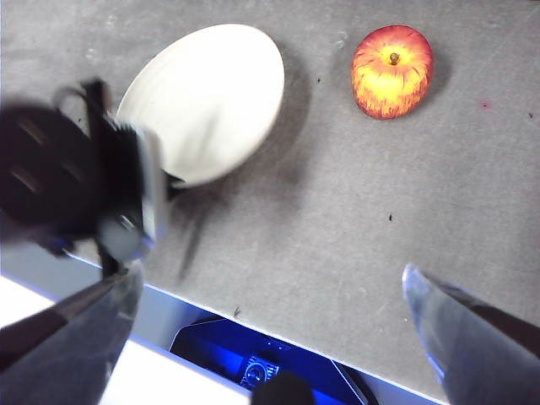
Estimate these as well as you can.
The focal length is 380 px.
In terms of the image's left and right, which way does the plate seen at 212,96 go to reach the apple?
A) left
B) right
B) right
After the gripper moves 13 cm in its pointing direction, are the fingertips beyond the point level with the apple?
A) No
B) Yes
A) No
